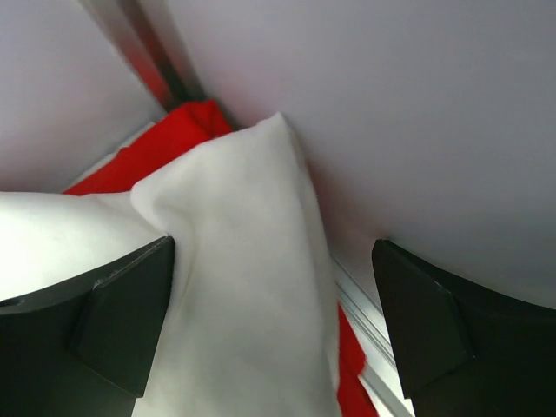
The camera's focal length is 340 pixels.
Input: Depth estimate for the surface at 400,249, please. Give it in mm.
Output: 125 mm
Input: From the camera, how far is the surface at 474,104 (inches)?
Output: 2.4 in
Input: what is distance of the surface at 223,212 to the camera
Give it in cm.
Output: 14.1 cm
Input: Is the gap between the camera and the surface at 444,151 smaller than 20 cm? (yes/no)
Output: yes
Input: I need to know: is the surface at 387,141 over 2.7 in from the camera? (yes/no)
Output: yes
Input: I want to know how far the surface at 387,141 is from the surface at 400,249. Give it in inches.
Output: 2.0 in
